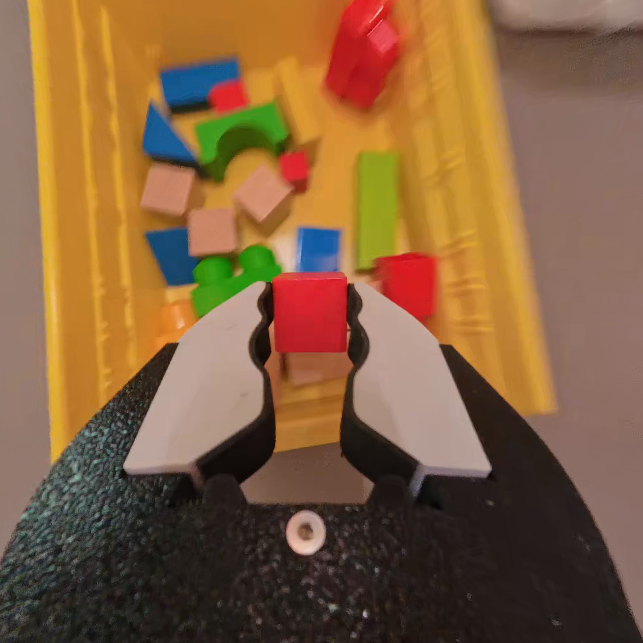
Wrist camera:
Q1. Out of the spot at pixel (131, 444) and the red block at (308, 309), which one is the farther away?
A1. Of the spot at pixel (131, 444) and the red block at (308, 309), the one sitting further away is the red block at (308, 309).

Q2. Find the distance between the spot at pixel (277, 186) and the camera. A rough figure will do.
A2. Seen from the camera, the spot at pixel (277, 186) lies at a depth of 21 cm.

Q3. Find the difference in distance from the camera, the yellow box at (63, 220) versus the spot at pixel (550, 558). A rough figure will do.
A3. Compared with the spot at pixel (550, 558), the yellow box at (63, 220) is farther from the lens by 9 cm.

